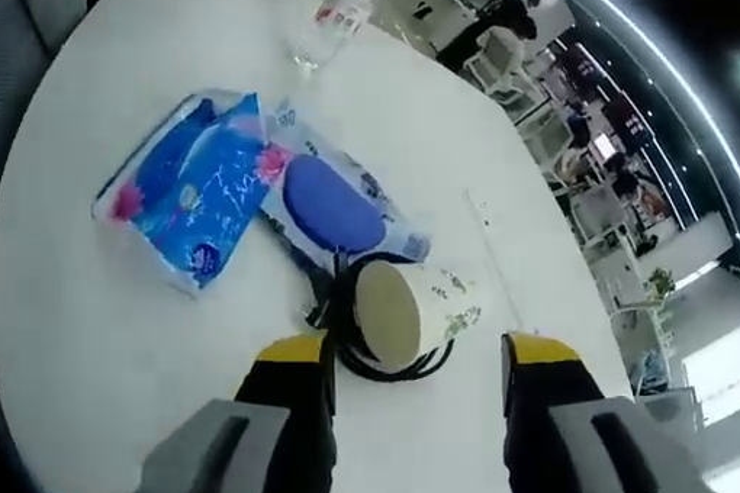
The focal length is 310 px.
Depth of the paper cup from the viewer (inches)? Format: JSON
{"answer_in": 6.5}
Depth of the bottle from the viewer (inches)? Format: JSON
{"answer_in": 11.6}
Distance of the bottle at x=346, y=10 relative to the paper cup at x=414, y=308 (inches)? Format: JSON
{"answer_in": 12.6}
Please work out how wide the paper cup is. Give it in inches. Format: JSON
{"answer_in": 2.9}
